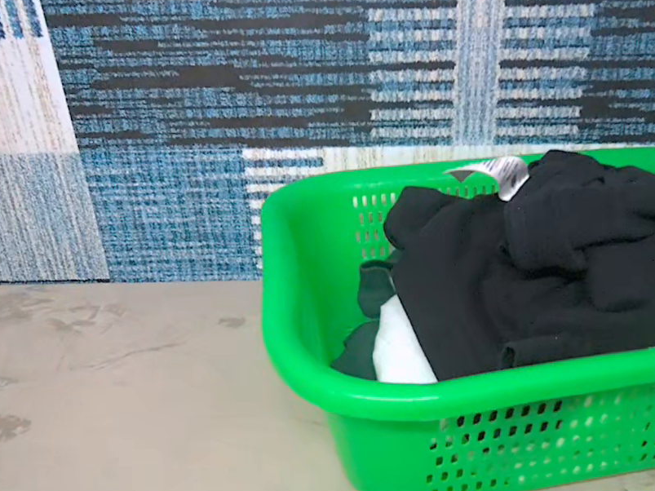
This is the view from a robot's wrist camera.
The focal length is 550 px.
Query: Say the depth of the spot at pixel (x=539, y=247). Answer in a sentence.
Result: That's 28.0cm.
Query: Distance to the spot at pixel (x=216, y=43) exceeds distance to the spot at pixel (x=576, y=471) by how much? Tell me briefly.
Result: Just about 20.8cm.
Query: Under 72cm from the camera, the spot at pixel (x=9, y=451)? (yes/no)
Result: Yes
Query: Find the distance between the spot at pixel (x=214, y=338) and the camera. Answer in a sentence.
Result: That's 42.5cm.
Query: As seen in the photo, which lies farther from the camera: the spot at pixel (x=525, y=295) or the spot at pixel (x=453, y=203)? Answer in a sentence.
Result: That's the spot at pixel (x=453, y=203).
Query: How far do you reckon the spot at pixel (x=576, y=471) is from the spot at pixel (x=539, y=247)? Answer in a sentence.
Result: They're about 11.1cm apart.
